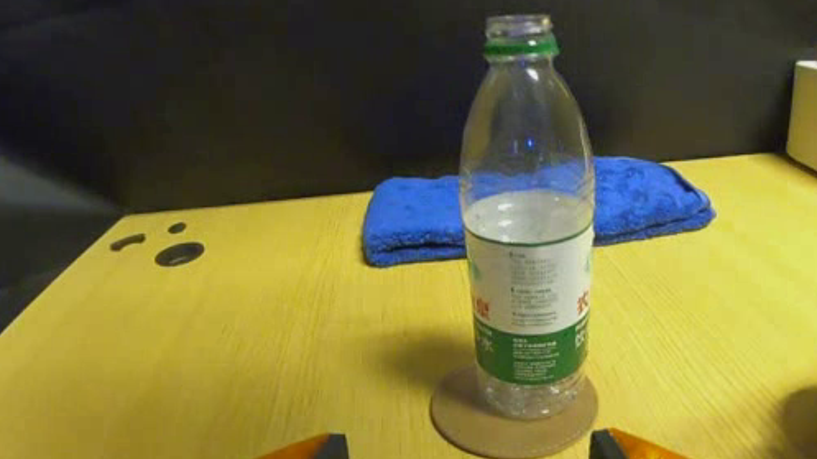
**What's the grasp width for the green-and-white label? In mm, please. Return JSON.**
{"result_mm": 53}

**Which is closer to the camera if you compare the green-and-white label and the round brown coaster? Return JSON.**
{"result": "green-and-white label"}

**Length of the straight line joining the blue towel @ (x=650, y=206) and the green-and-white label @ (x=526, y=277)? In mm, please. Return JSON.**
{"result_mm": 302}

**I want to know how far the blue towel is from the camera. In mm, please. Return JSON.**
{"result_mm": 491}

